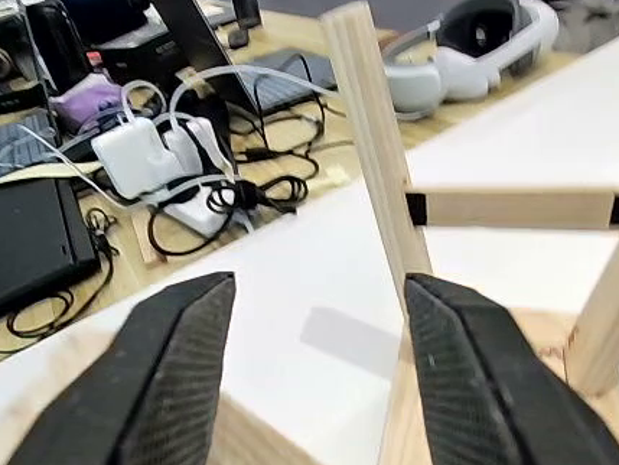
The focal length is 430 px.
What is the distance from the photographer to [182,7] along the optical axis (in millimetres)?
763

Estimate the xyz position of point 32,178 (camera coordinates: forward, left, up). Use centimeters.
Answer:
(71.2, 43.4, 8.2)

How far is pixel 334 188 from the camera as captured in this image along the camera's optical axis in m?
0.572

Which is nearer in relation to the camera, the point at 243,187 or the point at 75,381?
the point at 75,381

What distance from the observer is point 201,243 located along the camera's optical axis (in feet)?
1.729

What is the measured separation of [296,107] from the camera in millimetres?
819

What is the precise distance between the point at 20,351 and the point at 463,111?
25.33 inches

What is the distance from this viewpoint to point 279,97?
2.728ft

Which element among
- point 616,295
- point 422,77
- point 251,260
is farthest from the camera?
point 422,77

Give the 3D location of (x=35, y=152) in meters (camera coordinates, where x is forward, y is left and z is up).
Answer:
(0.836, 0.502, 0.144)

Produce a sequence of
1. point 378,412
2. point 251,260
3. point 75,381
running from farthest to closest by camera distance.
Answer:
point 251,260 → point 378,412 → point 75,381

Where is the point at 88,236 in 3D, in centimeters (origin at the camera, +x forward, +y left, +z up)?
(55.2, 27.3, -0.6)

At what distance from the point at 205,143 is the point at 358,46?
1.303ft

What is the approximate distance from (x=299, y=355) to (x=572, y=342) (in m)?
0.194

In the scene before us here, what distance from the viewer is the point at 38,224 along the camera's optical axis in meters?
0.586

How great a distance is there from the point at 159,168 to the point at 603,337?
50.7cm

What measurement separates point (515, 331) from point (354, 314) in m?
0.312

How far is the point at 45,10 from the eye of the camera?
0.944 meters

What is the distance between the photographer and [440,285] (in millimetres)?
86

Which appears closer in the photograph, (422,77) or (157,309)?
(157,309)

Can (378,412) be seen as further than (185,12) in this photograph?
No

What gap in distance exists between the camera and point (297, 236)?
487 millimetres

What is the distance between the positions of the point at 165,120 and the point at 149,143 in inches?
1.49
